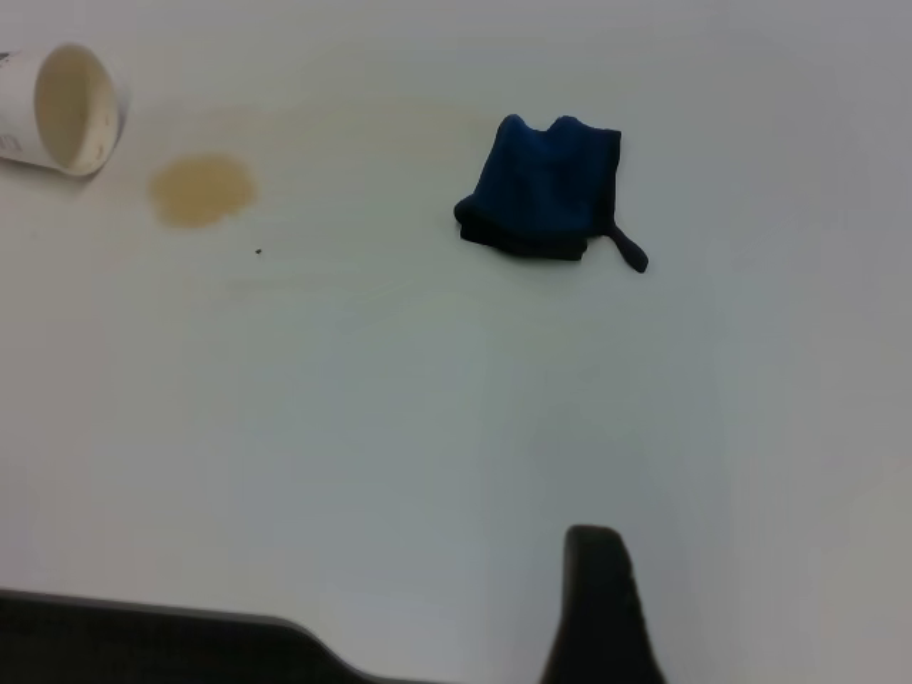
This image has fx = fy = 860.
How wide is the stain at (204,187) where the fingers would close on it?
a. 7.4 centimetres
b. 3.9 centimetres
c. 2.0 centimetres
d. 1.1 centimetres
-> a
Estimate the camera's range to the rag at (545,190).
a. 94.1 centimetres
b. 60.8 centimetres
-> b
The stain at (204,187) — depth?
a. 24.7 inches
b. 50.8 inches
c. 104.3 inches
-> a
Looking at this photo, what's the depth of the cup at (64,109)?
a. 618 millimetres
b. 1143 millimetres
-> a
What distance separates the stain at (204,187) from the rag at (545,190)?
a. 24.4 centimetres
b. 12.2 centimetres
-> a
